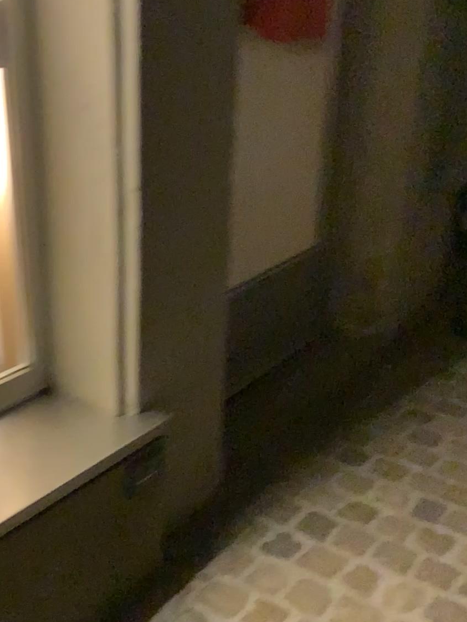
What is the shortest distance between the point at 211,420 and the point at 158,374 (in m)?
0.26

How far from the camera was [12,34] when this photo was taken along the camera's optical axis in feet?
5.43

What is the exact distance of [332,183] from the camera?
306 cm

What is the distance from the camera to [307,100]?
283 centimetres

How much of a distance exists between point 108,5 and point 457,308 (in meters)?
2.10

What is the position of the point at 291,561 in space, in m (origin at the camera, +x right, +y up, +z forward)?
(0.13, -0.58, 2.02)

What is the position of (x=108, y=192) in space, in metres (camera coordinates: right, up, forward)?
(-0.24, 0.23, 1.68)

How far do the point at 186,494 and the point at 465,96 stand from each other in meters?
1.65

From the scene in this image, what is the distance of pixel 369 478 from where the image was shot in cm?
236

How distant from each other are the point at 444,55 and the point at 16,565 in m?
2.10

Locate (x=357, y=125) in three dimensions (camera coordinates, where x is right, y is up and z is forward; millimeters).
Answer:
(403, 605, 2890)

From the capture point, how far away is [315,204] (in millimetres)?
3013

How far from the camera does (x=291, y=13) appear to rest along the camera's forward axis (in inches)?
72.8

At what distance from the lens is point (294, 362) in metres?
2.98

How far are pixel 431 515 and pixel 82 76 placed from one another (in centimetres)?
136

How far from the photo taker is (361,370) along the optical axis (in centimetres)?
295

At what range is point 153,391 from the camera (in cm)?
195
